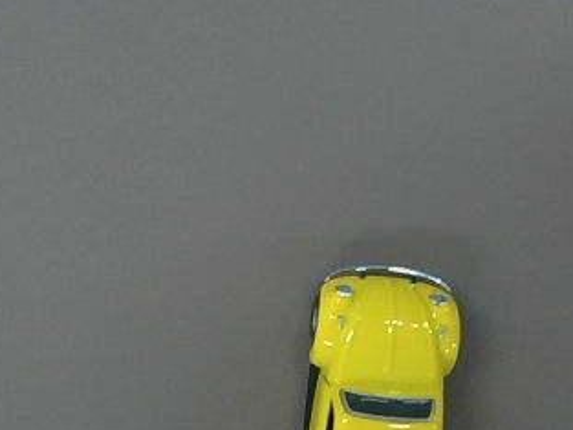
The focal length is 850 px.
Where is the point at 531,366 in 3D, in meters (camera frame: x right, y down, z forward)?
(0.089, 0.055, 0.316)

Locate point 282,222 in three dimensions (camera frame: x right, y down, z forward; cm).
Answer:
(-0.1, 0.3, 30.6)

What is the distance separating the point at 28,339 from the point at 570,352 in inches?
7.73

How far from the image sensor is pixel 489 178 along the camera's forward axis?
31.2 centimetres

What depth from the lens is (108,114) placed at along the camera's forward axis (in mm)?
299

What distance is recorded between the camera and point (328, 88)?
30.6cm

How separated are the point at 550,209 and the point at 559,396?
0.07 meters

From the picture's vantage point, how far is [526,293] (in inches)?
12.40

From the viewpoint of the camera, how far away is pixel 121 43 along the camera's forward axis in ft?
0.98

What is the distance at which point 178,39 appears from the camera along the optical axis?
0.30 metres

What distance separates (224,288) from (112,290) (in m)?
0.04

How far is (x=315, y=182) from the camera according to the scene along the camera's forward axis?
307mm

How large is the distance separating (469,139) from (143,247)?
12.3 cm

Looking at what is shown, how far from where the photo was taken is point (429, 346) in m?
0.28

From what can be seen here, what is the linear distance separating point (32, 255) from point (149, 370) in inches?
2.33

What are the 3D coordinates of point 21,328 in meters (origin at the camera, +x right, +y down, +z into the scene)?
(-0.095, 0.041, 0.299)

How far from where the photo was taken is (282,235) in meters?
0.31

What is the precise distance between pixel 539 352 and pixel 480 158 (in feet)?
0.24
